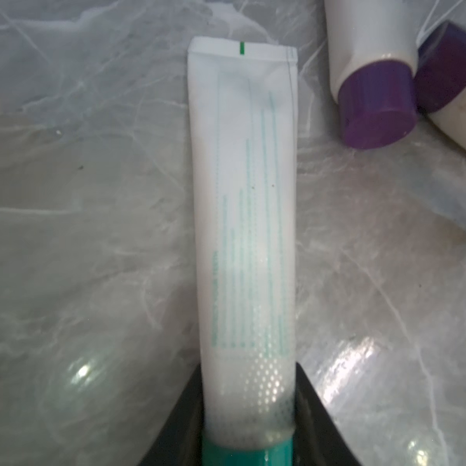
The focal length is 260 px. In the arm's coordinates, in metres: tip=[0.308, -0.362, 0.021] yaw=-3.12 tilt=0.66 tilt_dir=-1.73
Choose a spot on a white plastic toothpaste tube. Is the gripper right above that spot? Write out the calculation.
White plastic toothpaste tube: at (240, 76)
Going straight down, the gripper lands at: (252, 376)
Gap right in the picture ≈ -0.005 m
Gap up in the picture ≈ 0.112 m
Picture right, in the arm's axes = (cos(yaw), sin(yaw)) = (cos(-3.12), sin(-3.12)) = (-1.000, -0.022)
Picture up, in the arm's axes = (-sin(yaw), cos(yaw)) = (0.022, -1.000)
Move = gap right × picture right + gap up × picture up = -0.005 × (-1.000, -0.022) + 0.112 × (0.022, -1.000) = (0.007, -0.112) m
Goal = tip + move = (0.308, -0.362) + (0.007, -0.112) = (0.315, -0.474) m
Length of the move = √(0.007² + (-0.112)²) = 0.112 m
Lined up (within 0.02 m)? 0.112 ≥ 0.02, so no
